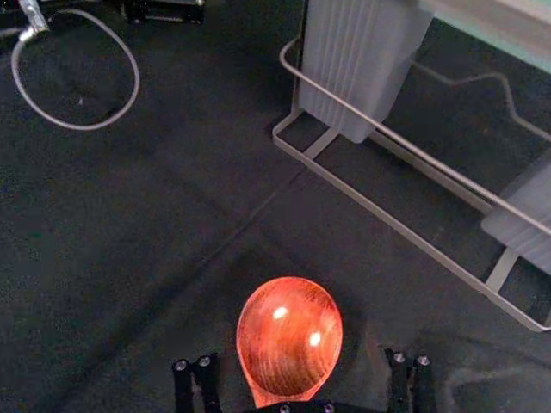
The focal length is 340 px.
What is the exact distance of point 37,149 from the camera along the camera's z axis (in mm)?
280

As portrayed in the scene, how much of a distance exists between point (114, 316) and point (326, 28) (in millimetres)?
222

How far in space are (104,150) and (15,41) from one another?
17.7cm

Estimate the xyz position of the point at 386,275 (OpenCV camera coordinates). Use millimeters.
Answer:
(80, 49, 240)

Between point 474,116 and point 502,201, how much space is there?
0.583ft

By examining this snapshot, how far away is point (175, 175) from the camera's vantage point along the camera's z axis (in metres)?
0.27

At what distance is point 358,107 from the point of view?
0.21 metres

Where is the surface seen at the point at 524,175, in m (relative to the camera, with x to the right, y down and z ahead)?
(0.133, -0.017, 0.178)

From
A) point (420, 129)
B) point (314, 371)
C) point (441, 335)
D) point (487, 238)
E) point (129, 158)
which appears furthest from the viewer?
point (420, 129)

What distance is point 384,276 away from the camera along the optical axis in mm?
240

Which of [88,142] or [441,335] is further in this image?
[88,142]

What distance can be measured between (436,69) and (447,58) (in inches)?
0.98

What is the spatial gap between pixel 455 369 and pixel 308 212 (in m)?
0.14

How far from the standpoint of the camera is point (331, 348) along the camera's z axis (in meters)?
0.19

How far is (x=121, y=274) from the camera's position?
0.775ft

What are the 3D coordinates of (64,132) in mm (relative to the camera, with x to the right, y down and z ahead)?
(-181, -64, 288)

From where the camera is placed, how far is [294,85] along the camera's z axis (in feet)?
0.83

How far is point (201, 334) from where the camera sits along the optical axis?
0.723 ft

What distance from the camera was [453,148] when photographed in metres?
0.30

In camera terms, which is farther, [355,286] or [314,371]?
[355,286]

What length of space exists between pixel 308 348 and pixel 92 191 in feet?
0.66

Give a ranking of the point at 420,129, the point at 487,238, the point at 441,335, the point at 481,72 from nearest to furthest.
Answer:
the point at 441,335, the point at 487,238, the point at 420,129, the point at 481,72

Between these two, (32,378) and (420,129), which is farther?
(420,129)
